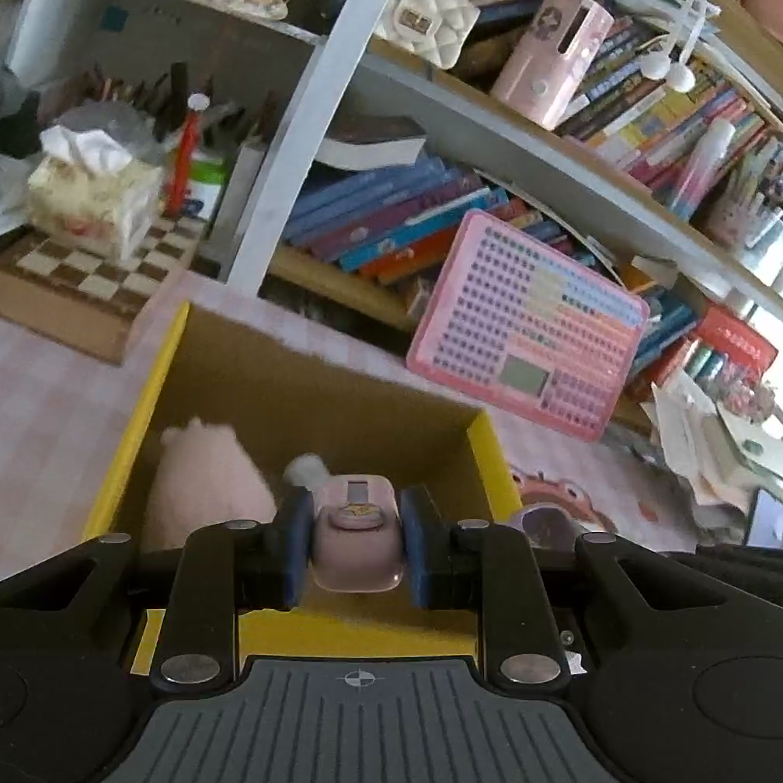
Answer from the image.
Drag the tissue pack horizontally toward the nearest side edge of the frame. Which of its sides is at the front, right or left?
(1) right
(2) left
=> (2)
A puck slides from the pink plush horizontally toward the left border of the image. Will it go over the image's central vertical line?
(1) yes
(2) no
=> (2)
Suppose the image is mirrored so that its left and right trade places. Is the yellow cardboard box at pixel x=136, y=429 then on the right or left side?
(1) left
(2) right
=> (2)
